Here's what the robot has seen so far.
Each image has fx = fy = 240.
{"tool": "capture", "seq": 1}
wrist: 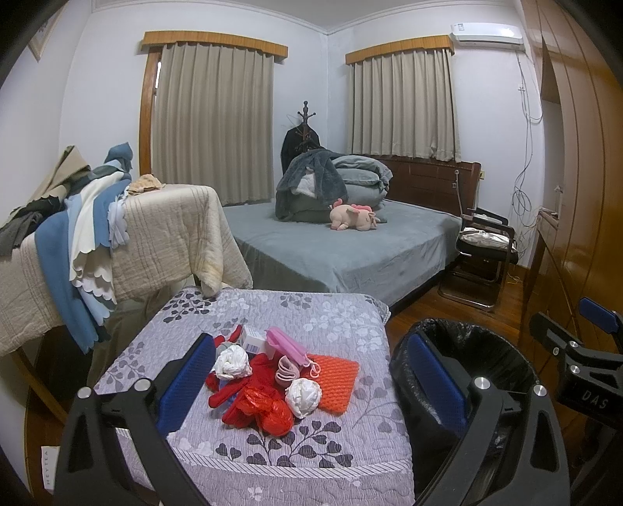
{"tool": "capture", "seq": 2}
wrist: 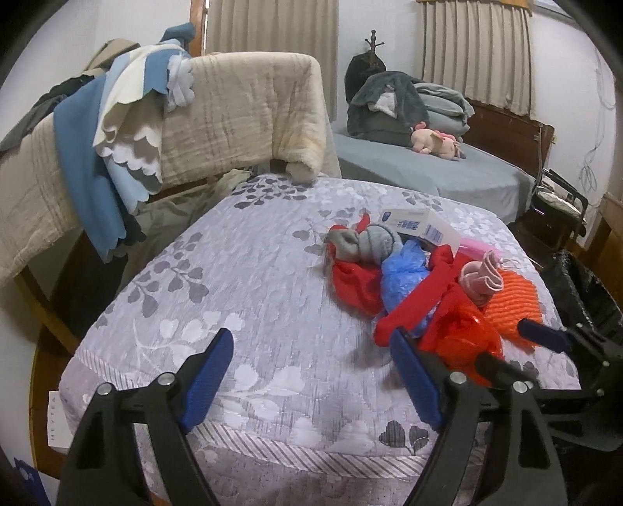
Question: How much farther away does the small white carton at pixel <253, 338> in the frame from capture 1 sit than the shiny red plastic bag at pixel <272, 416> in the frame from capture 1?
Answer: Approximately 9.8 cm

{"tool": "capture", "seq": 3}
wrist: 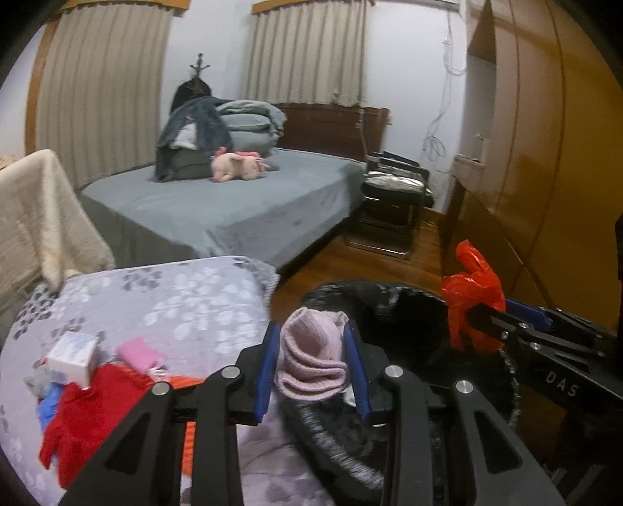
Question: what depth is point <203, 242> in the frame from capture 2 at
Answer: Approximately 29.9 cm

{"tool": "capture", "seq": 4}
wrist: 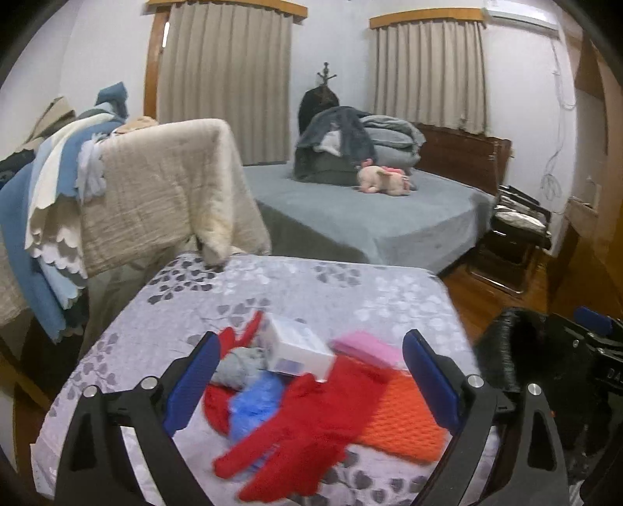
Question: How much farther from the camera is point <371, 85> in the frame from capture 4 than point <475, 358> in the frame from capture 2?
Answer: 222.6 cm

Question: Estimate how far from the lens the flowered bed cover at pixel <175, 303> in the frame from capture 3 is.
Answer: Approximately 32.7 cm

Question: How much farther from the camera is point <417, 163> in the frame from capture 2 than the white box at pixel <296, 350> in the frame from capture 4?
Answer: 65.8 cm

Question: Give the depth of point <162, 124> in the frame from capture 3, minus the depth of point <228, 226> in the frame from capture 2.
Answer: 165.3 cm

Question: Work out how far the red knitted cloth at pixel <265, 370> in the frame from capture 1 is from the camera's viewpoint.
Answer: Approximately 35.5 cm

